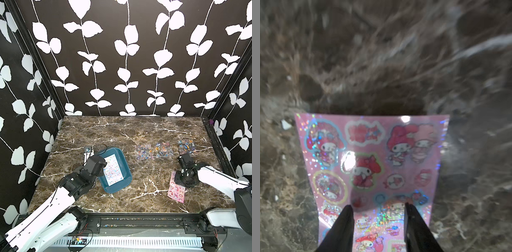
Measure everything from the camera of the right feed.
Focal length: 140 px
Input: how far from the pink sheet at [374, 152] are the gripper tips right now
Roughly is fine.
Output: 4 centimeters.
